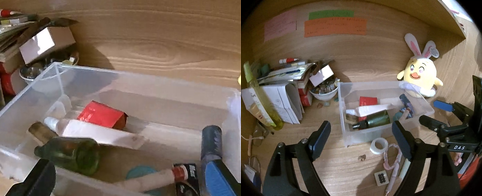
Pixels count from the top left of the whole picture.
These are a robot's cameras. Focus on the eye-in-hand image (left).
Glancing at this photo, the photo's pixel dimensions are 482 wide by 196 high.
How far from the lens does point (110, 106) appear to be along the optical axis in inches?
12.41

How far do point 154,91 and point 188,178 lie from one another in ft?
0.380

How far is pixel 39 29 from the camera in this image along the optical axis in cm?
32.2

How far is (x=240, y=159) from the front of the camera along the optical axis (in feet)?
0.507

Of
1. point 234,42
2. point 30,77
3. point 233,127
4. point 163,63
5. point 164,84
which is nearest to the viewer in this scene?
point 233,127

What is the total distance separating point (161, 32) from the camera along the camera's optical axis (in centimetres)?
33.1

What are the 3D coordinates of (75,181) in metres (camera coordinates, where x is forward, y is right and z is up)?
(0.158, -0.036, -0.066)

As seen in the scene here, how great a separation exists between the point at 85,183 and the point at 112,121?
0.402ft

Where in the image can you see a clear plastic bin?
(234, 140)

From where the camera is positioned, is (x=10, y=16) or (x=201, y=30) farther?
(x=10, y=16)

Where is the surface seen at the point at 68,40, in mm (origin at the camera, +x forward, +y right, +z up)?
(362, -92, 102)

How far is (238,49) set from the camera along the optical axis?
29.9 centimetres

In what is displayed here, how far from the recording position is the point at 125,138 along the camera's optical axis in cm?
23.5

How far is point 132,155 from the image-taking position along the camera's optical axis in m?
0.260

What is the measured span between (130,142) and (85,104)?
0.124 m

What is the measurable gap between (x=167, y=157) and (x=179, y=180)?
0.046 m

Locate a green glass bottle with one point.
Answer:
[74, 154]

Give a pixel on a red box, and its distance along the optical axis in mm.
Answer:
(103, 115), 277 mm

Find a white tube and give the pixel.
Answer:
[95, 133]

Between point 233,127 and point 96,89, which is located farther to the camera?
point 96,89

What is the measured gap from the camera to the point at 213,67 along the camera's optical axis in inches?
13.17
